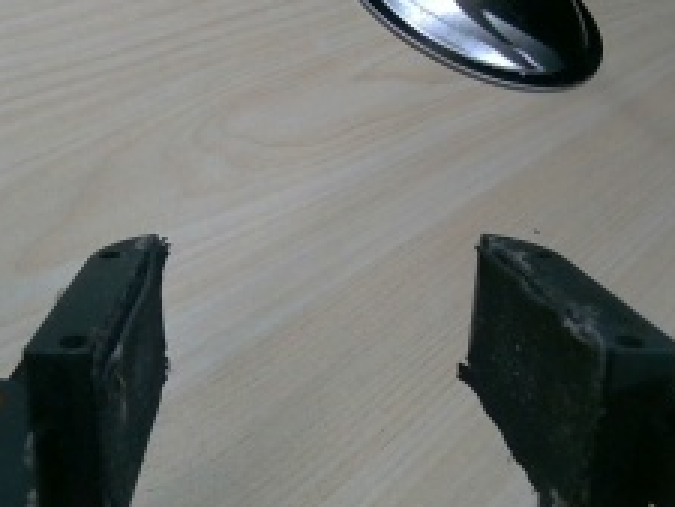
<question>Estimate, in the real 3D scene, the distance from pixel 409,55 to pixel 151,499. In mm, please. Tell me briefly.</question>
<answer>The distance of pixel 409,55 from pixel 151,499 is about 218 mm.</answer>
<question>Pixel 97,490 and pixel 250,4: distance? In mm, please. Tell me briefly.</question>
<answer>The estimated distance from pixel 250,4 to pixel 97,490 is 242 mm.</answer>
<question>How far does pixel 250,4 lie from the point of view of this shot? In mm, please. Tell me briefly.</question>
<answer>Pixel 250,4 is at a depth of 271 mm.</answer>
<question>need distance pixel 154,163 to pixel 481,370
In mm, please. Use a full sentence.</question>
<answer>Taking depth into account, pixel 154,163 and pixel 481,370 are 133 mm apart.</answer>
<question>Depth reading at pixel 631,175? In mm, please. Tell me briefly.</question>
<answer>The distance from the camera to pixel 631,175 is 297 mm.</answer>
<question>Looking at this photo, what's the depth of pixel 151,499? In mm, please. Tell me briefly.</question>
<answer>Along the camera's viewing axis, pixel 151,499 is 142 mm out.</answer>
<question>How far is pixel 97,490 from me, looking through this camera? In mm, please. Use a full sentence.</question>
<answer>The distance from the camera to pixel 97,490 comes out to 68 mm.</answer>
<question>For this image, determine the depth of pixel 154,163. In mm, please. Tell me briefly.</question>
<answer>The distance from the camera to pixel 154,163 is 199 mm.</answer>
